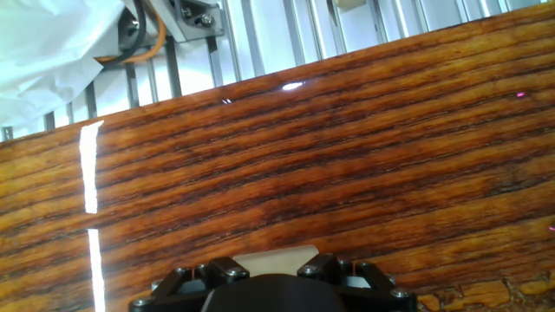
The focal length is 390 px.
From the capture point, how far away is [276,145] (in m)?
0.35

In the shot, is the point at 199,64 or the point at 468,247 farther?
the point at 199,64

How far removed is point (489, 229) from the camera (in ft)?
1.11

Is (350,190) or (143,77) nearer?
(350,190)

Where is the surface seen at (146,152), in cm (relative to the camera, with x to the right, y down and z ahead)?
(-12.2, 0.1, 35.7)

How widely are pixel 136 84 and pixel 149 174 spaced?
87 mm

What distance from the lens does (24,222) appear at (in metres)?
0.35

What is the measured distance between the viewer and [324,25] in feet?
1.23

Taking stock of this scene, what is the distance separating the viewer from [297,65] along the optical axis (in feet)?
1.21

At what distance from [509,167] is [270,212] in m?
0.21

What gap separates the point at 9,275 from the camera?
341 millimetres

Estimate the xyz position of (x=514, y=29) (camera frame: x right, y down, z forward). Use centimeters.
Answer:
(21.9, -11.5, 36.7)

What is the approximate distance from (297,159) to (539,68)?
0.24 m

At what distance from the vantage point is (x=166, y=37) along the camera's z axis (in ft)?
1.23

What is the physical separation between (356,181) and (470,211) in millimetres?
100

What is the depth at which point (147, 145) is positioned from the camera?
14.11 inches

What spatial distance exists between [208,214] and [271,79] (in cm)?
13.7

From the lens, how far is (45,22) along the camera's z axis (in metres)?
0.30

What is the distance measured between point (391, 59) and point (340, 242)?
17.4cm

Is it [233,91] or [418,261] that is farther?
[233,91]

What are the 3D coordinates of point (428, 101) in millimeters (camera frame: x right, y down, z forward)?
(135, -46, 358)
